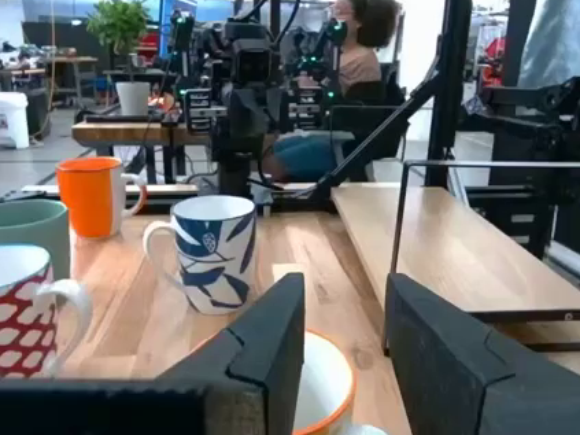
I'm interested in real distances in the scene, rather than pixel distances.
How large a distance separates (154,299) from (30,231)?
0.443 ft

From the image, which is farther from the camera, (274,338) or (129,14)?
(129,14)

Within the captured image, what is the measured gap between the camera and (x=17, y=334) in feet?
1.000

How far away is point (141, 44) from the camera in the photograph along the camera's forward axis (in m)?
1.928

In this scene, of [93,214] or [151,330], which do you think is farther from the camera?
[93,214]

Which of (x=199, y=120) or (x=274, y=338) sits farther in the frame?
(x=199, y=120)

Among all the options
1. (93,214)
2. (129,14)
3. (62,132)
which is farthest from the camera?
(62,132)

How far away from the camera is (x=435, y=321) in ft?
0.255

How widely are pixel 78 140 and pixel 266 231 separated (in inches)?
51.65

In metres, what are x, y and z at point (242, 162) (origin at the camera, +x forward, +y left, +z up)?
(0.739, 0.078, 0.091)

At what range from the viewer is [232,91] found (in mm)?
552

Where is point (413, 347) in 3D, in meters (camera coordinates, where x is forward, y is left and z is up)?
(0.084, -0.024, -0.025)

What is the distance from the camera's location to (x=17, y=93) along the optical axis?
503.6 cm

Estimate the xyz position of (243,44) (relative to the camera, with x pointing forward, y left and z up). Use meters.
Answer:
(0.571, 0.059, 0.221)

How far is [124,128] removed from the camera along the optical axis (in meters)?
1.727

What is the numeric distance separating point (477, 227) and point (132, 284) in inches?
17.45

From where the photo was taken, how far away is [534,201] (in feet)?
2.632

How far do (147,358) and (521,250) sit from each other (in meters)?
0.422

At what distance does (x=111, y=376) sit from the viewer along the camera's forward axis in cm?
36.6

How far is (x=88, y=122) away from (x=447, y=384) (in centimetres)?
197.3

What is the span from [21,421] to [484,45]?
604.6cm

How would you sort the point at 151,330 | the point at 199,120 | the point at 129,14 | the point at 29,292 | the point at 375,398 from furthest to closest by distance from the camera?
1. the point at 129,14
2. the point at 199,120
3. the point at 151,330
4. the point at 375,398
5. the point at 29,292

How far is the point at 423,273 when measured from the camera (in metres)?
0.451
